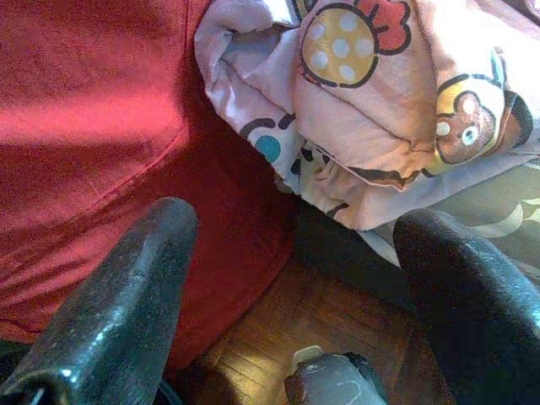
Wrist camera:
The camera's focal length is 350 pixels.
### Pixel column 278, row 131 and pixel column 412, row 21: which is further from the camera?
pixel column 278, row 131

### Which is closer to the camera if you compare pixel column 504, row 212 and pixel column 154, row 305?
pixel column 154, row 305

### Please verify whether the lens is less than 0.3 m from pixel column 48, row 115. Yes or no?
yes

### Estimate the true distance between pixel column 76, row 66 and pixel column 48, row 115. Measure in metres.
~0.031 m

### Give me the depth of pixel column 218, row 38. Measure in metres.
~0.305 m

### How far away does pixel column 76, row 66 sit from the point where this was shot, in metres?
~0.186 m

